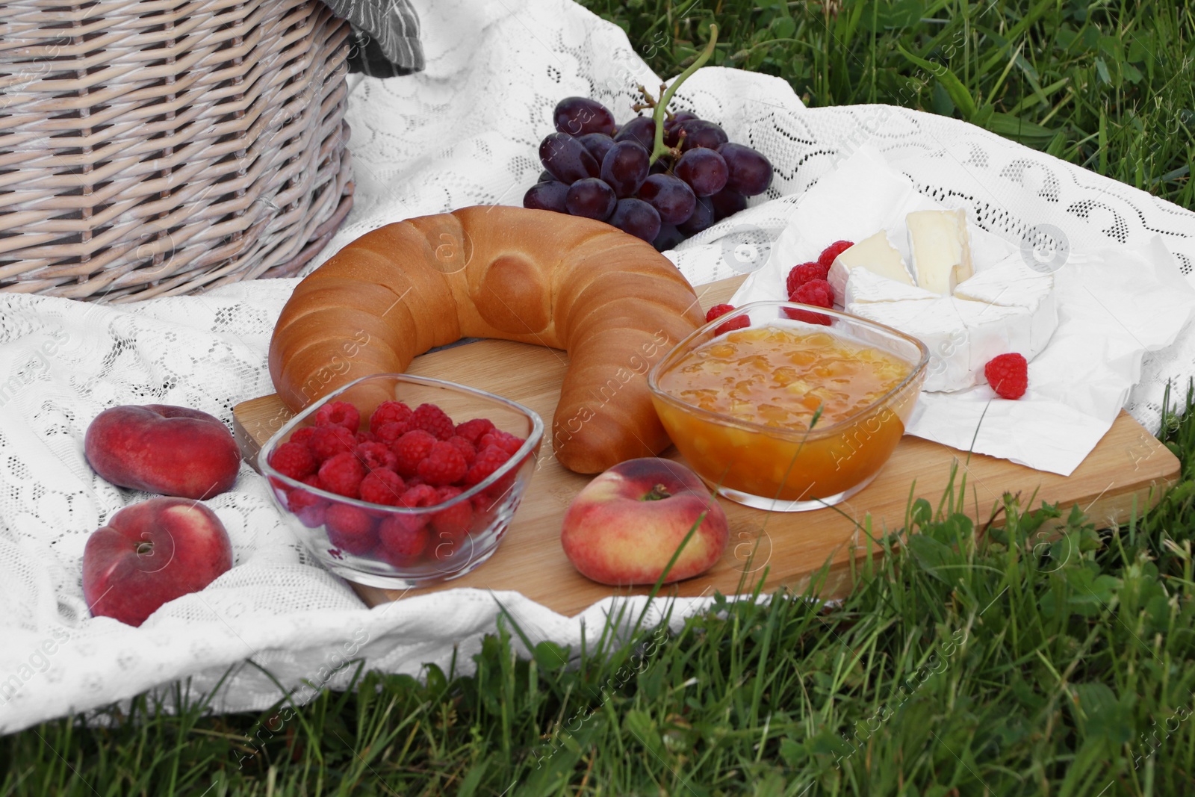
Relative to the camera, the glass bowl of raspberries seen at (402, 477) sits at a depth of 68.4 cm.
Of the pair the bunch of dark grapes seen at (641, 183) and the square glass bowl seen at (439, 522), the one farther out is the bunch of dark grapes.
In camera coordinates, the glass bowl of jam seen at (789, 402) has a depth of 71.6 cm.
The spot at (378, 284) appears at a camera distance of 81.3 cm.
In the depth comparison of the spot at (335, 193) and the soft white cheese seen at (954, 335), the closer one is the soft white cheese seen at (954, 335).
